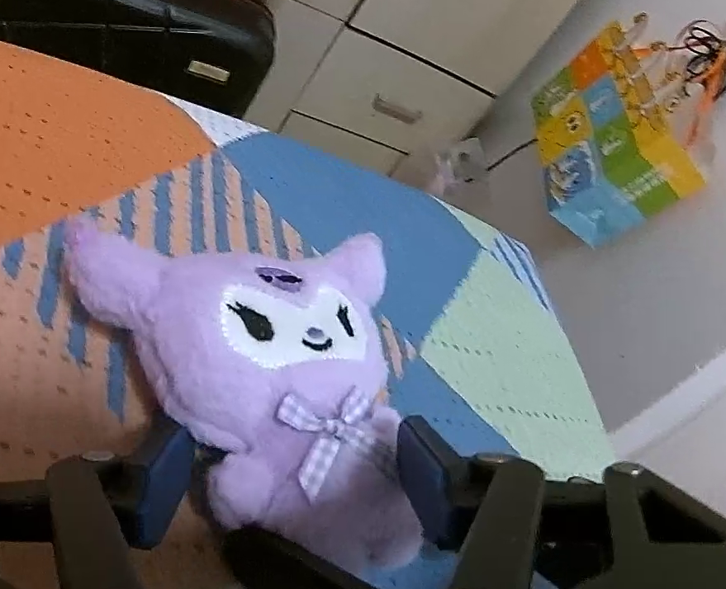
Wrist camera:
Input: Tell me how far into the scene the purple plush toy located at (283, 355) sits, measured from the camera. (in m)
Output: 0.15 m.
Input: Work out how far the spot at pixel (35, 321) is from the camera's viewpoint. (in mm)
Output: 155 mm.
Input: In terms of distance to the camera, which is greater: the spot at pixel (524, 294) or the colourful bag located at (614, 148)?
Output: The colourful bag located at (614, 148).
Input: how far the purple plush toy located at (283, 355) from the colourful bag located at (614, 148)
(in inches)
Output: 27 in.
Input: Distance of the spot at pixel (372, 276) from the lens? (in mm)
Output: 190 mm.
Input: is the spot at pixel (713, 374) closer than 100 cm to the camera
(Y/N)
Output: Y.
